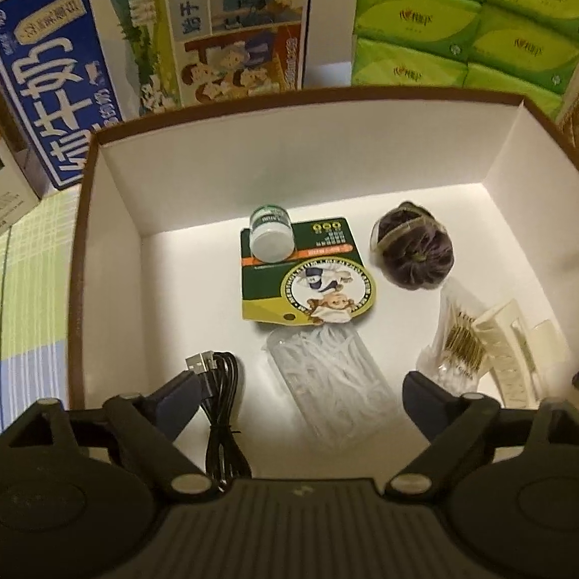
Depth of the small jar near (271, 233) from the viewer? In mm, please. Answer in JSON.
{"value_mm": 261}
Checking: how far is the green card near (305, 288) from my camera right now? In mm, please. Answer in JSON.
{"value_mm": 257}
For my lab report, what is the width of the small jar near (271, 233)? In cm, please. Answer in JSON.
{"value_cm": 3.1}
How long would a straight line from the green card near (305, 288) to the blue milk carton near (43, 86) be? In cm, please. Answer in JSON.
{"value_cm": 27.5}
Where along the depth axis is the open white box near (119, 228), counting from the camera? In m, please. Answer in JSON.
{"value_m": 0.234}
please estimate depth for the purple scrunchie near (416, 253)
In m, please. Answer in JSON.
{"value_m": 0.258}
